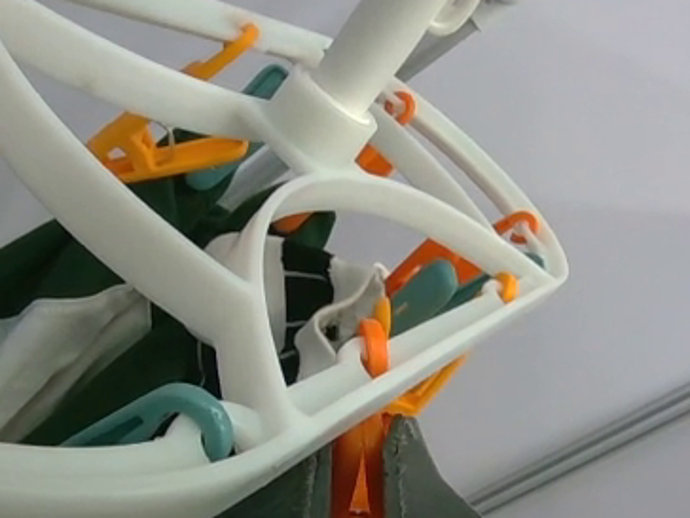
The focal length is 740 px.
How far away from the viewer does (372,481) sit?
0.122m

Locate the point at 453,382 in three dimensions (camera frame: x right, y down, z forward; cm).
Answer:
(14.3, 16.3, 96.2)

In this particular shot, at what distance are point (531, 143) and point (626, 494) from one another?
534mm

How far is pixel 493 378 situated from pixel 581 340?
0.121m

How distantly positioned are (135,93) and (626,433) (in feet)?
3.269

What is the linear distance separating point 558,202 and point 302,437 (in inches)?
28.41

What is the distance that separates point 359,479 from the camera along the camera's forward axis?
0.413 ft

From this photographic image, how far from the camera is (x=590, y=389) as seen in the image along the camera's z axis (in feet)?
3.259

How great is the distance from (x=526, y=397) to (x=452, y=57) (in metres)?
0.502

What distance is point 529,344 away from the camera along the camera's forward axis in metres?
0.929

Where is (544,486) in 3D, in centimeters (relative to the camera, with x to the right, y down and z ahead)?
(29.7, 33.7, 106.5)

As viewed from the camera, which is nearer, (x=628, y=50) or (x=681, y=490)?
(x=628, y=50)

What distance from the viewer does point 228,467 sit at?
0.107 meters

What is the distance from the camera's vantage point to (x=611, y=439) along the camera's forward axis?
40.14 inches

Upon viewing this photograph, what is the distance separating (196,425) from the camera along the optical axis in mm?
110

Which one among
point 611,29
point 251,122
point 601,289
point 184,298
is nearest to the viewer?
point 184,298

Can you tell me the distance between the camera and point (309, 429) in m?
0.120

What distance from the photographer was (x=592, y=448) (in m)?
1.031

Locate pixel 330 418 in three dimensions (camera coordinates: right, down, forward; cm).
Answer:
(-0.2, 2.7, 12.4)

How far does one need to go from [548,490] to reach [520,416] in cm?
13.8

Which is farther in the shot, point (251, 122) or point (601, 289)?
point (601, 289)

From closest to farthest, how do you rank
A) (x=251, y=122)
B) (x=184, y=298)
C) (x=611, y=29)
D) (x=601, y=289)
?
(x=184, y=298) < (x=251, y=122) < (x=611, y=29) < (x=601, y=289)

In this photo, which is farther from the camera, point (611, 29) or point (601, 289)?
point (601, 289)
